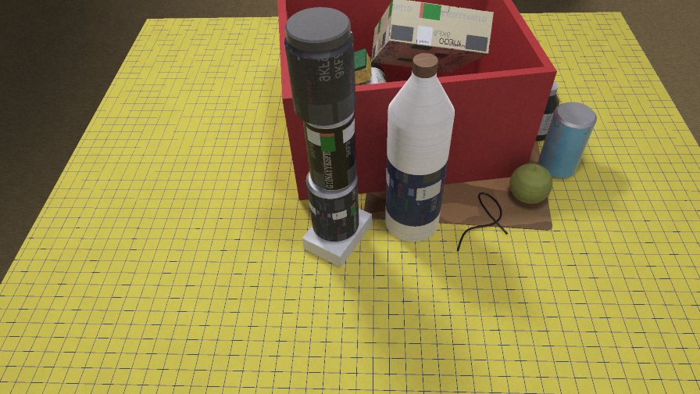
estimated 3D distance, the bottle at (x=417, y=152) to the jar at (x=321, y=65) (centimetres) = 19
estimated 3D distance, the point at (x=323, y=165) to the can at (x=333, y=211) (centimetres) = 9
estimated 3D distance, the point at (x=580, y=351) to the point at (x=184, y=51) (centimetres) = 103
